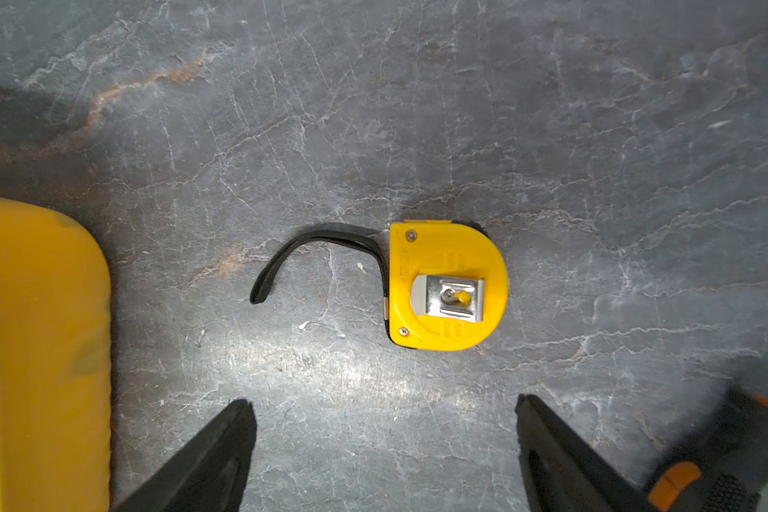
Estimate the distance between the fingertips and the black-and-orange screwdriver.
Options: 22.8 centimeters | 15.9 centimeters

15.9 centimeters

